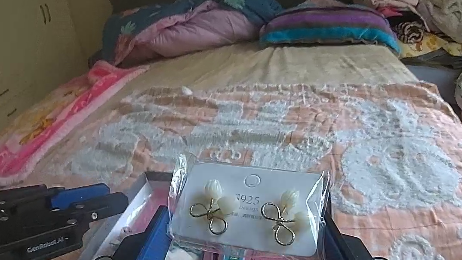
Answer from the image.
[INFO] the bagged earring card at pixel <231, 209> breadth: 42 mm.
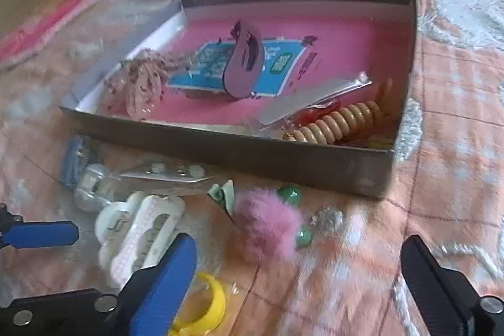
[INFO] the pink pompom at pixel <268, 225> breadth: 34 mm.
